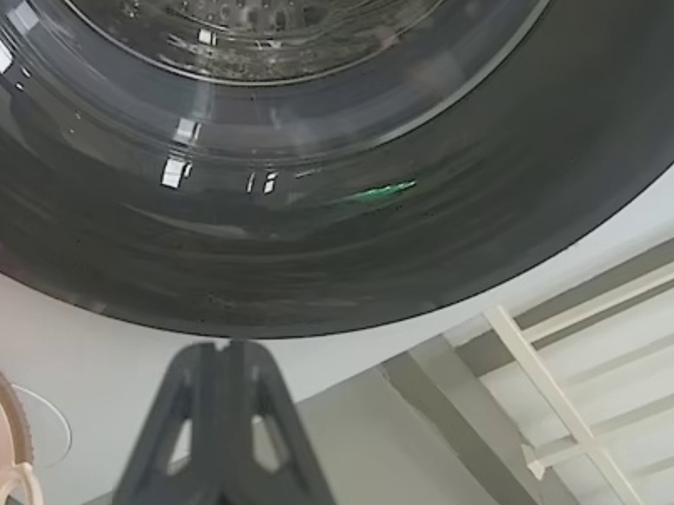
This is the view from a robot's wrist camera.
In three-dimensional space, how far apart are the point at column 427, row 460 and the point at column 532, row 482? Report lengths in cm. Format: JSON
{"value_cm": 33.0}
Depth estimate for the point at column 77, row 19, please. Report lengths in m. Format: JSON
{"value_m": 0.413}
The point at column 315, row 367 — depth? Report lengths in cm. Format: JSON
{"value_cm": 51.8}
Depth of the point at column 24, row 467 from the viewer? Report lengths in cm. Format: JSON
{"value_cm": 50.7}
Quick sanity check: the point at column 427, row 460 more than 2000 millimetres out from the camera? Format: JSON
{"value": false}
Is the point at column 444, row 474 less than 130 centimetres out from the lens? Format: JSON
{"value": false}
